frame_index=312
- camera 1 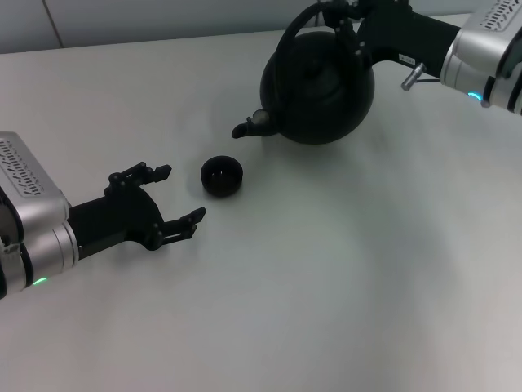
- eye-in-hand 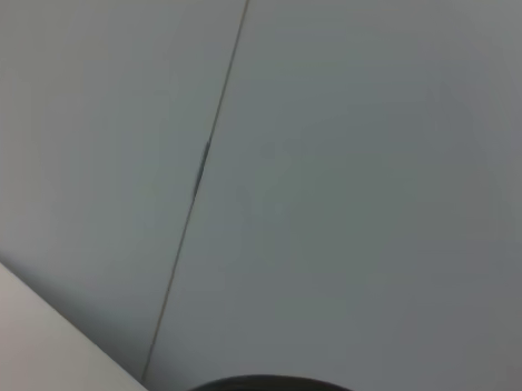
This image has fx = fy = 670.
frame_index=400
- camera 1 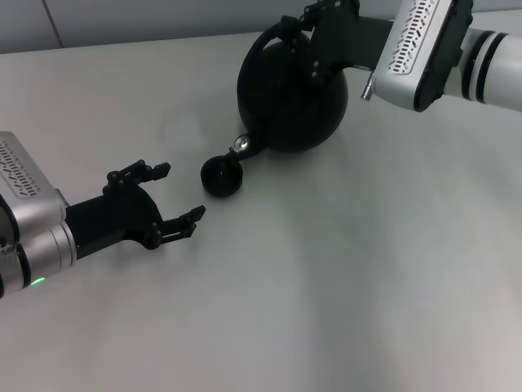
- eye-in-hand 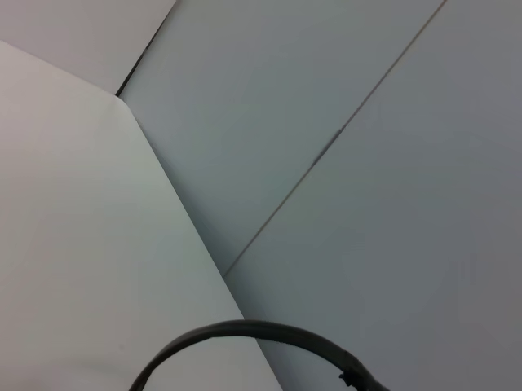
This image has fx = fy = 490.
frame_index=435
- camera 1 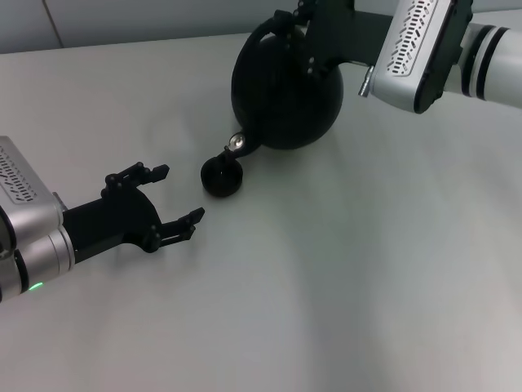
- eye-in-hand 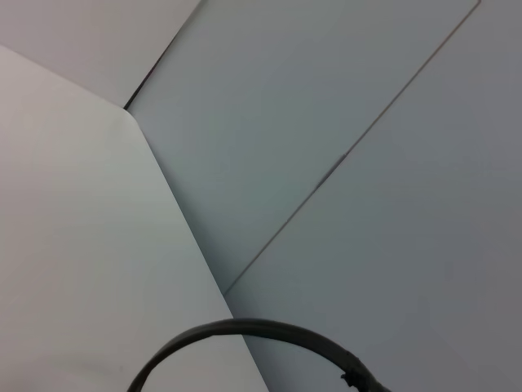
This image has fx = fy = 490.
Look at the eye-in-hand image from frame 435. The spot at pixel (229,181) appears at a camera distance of 619 millimeters.
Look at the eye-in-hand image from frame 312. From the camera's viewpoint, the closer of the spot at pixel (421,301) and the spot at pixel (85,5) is the spot at pixel (421,301).
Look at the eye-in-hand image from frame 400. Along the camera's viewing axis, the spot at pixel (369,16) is 515 millimeters out.
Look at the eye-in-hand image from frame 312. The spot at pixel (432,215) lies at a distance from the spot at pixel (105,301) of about 338 millimeters.
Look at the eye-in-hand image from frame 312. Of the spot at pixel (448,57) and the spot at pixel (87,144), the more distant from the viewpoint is the spot at pixel (87,144).
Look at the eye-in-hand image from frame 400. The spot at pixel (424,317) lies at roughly 405 millimeters from the camera.
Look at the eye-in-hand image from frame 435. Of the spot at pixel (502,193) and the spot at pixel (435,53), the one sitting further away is the spot at pixel (435,53).
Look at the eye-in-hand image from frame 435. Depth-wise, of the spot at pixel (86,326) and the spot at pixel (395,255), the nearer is the spot at pixel (86,326).
